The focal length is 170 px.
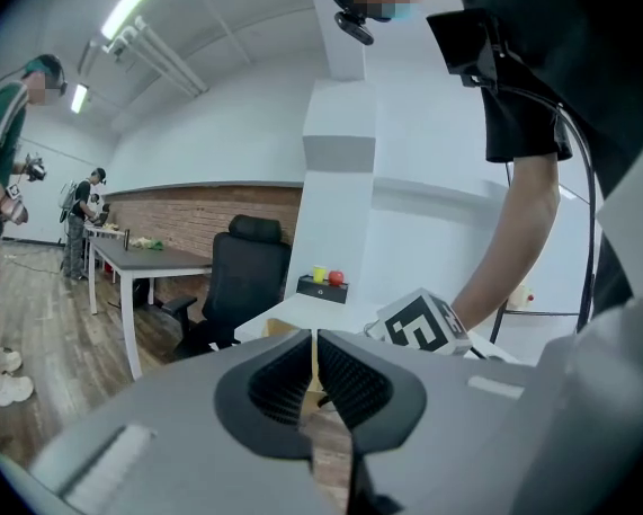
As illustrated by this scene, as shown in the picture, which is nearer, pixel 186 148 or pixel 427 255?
pixel 427 255

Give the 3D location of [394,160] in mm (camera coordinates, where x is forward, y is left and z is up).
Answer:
(909, -455, 588)

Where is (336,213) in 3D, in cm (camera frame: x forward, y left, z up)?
(95.0, -8.5, 25.1)

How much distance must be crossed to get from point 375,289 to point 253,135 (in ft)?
4.897

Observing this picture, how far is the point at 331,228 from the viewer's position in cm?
95.5

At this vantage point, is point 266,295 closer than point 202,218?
Yes

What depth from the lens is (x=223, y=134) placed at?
1.200 metres

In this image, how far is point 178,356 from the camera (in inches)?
20.73

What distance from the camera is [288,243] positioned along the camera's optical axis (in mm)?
1209

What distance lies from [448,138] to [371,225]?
0.824 meters

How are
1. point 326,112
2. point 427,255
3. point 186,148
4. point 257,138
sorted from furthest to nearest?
point 186,148, point 257,138, point 427,255, point 326,112

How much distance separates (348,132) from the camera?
0.786 m

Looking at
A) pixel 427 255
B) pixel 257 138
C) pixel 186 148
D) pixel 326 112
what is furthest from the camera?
pixel 186 148

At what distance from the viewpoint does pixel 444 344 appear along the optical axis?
11.9cm

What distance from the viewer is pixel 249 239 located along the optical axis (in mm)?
1074

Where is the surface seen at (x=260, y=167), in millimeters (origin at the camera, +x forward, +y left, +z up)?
(1111, 447, 663)

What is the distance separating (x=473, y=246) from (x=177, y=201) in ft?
9.004

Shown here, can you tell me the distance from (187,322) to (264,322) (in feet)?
2.048

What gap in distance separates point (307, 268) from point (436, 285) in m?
0.834

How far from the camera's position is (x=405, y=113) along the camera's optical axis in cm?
88.5

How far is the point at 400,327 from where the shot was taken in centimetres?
16.2

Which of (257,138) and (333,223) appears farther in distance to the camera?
(257,138)

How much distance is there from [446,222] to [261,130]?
1544 millimetres
